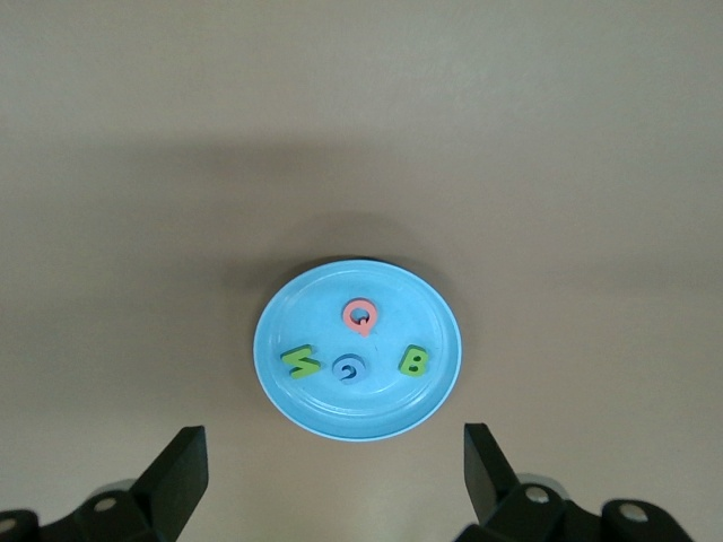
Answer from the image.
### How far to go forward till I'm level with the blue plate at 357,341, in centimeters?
26.9 centimeters

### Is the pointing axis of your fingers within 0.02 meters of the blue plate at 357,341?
no

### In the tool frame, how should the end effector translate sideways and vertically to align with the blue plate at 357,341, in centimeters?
0.7 centimeters right and 4.0 centimeters down

